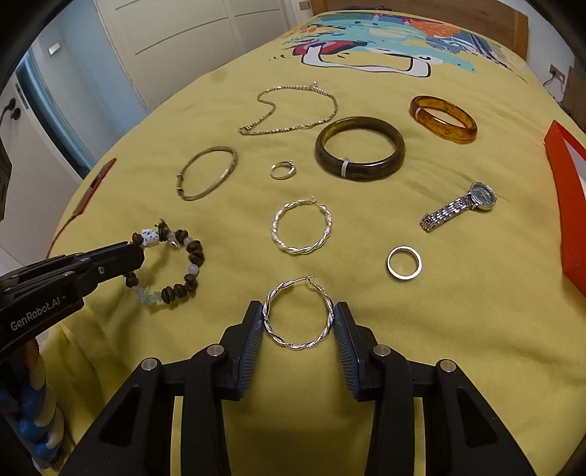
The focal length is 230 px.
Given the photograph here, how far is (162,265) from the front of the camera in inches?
6.03

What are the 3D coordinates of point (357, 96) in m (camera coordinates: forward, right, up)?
(0.205, 0.067, 0.174)

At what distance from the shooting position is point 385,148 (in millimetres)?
159

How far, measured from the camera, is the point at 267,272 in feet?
0.435

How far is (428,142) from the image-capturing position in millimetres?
153

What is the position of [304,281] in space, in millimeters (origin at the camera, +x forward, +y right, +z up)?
(125, 4, -17)

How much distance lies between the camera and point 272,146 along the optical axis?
18.7 cm

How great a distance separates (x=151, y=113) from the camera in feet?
1.542

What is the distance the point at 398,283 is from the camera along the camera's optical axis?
0.112m

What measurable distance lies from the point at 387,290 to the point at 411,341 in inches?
1.20

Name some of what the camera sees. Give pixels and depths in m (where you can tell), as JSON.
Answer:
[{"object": "bed", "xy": [457, 311], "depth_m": 0.095}, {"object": "beaded bracelet", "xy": [171, 267]}]

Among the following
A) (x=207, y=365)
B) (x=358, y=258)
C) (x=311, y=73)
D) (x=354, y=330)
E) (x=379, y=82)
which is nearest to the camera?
(x=207, y=365)

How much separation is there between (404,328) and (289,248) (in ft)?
0.261

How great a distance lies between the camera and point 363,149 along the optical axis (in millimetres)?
162

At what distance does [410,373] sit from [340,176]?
133 mm

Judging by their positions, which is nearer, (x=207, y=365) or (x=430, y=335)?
(x=207, y=365)

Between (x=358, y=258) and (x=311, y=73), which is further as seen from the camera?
(x=311, y=73)

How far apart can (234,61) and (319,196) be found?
0.722 meters
